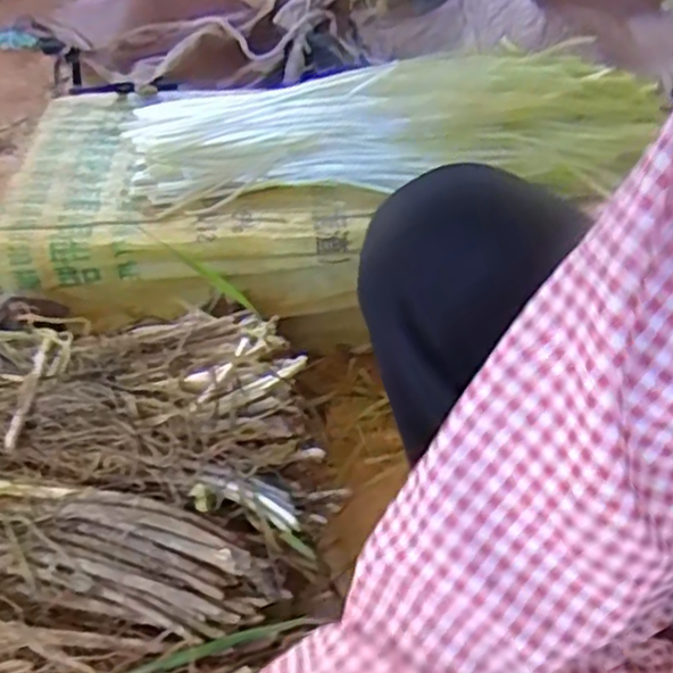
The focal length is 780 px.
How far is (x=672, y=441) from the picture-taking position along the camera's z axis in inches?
11.27

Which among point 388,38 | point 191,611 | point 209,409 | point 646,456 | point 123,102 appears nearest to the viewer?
point 646,456

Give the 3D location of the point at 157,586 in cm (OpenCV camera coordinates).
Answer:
(-11.2, 15.6, 48.6)

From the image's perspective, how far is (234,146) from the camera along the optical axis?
0.801 m

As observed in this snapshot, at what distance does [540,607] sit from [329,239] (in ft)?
1.591

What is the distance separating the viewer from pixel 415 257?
38.2 centimetres

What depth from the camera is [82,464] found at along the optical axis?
516 mm

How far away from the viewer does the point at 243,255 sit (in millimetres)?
747

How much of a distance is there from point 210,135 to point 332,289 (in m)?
0.204

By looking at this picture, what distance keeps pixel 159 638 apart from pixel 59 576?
73mm

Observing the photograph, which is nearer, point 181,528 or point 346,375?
point 181,528

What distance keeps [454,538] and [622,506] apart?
0.070 metres

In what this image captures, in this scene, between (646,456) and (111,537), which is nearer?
(646,456)

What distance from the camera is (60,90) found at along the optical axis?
4.026ft

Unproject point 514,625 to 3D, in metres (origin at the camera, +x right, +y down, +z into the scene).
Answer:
(0.072, 0.117, 0.312)

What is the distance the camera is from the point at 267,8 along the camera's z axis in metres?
1.291

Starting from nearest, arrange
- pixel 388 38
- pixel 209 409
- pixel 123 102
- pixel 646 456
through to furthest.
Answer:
1. pixel 646 456
2. pixel 209 409
3. pixel 123 102
4. pixel 388 38

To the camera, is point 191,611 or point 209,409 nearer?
point 191,611

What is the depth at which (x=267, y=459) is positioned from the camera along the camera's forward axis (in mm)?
538

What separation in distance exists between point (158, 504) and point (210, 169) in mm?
399

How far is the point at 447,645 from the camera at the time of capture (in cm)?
32.5

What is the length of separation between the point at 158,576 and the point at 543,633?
267mm

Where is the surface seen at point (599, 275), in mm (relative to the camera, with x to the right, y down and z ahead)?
(96, -22, 282)
